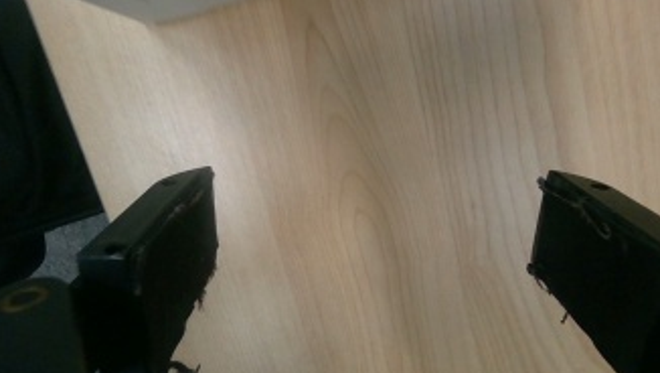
Operator: distance camera pixel column 5, row 76
Robot: around 234 millimeters
Operator: Is pixel column 389, row 17 located more distant from the camera compared to pixel column 29, row 153?
Robot: no
Operator: distance from camera to pixel column 156, row 23?
Robot: around 208 millimeters
